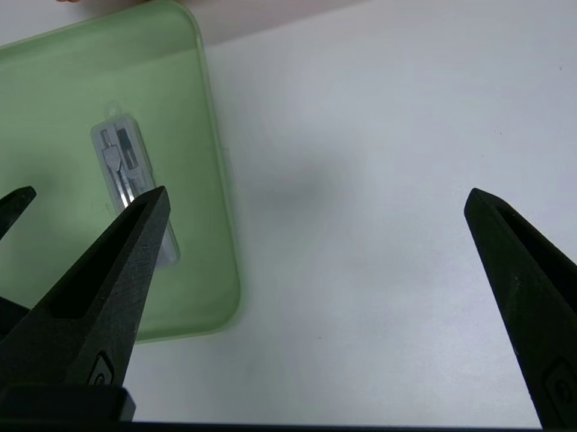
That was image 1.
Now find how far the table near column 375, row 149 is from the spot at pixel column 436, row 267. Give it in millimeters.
97 mm

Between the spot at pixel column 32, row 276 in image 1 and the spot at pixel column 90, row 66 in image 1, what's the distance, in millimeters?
189 mm

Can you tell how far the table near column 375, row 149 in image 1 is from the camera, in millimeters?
294 mm

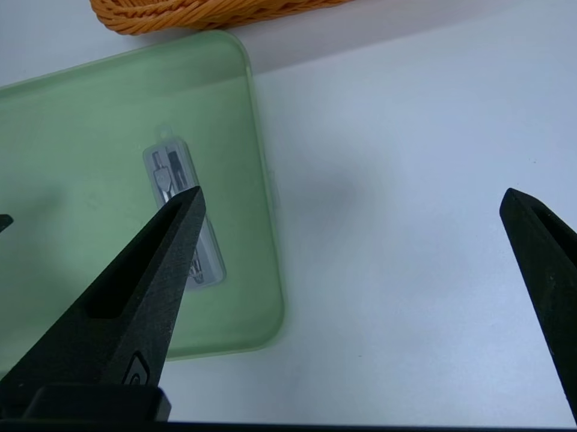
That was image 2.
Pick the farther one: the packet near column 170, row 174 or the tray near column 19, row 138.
The tray

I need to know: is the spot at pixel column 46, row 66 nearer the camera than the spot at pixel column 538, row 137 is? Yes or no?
No

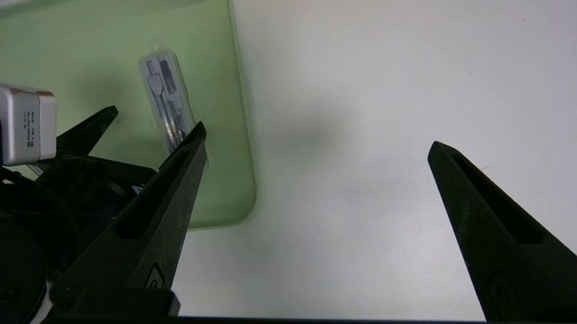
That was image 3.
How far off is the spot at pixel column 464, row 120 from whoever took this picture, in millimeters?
259 mm

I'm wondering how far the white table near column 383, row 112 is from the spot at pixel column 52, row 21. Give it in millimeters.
368 mm

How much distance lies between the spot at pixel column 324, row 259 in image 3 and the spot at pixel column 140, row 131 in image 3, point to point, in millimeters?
230 mm

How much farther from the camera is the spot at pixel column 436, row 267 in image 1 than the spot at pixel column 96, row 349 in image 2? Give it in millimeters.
216 mm

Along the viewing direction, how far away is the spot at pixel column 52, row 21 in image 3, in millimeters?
319 mm

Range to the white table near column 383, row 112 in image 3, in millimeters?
270 mm

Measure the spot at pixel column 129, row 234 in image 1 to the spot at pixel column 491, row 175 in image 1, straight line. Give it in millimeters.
263 mm

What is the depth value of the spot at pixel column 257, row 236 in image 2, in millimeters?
326 mm

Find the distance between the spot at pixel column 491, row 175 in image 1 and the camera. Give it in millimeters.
281 mm

